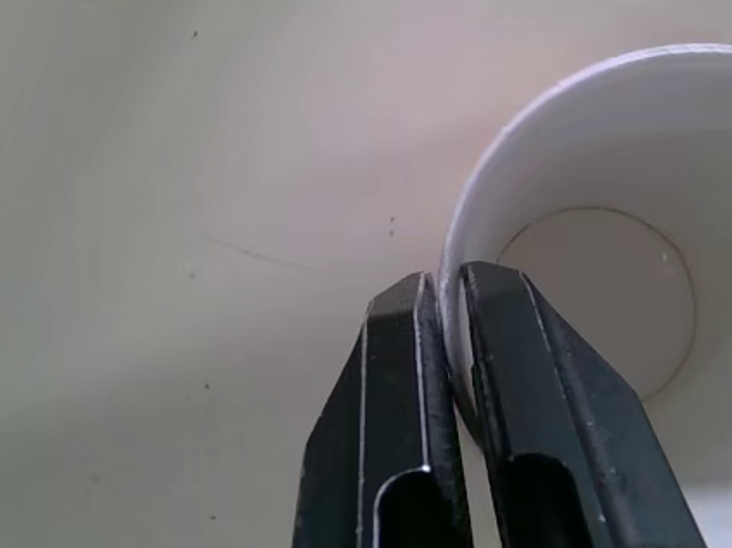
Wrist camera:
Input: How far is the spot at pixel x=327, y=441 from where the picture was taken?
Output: approximately 7.0 centimeters
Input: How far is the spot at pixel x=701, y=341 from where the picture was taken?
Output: approximately 13.6 centimeters
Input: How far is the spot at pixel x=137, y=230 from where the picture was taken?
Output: approximately 16.0 centimeters
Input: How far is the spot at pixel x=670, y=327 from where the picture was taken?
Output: approximately 14.2 centimeters
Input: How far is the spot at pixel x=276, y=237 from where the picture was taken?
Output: approximately 15.9 centimeters
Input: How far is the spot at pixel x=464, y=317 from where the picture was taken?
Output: approximately 8.7 centimeters
